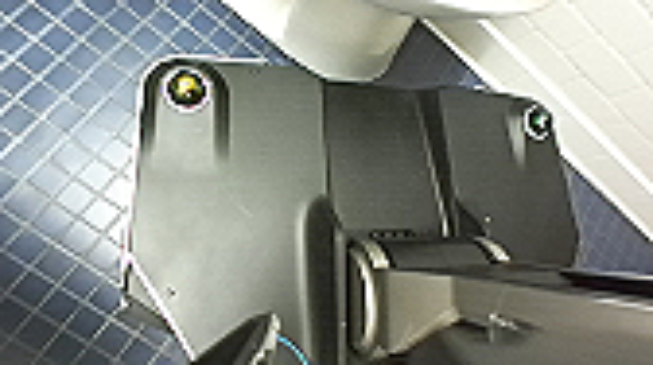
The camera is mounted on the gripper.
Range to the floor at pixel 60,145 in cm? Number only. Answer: 62.6
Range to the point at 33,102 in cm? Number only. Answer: 62.6
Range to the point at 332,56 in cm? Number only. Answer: 76.9
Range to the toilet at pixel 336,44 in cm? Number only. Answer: 75.0
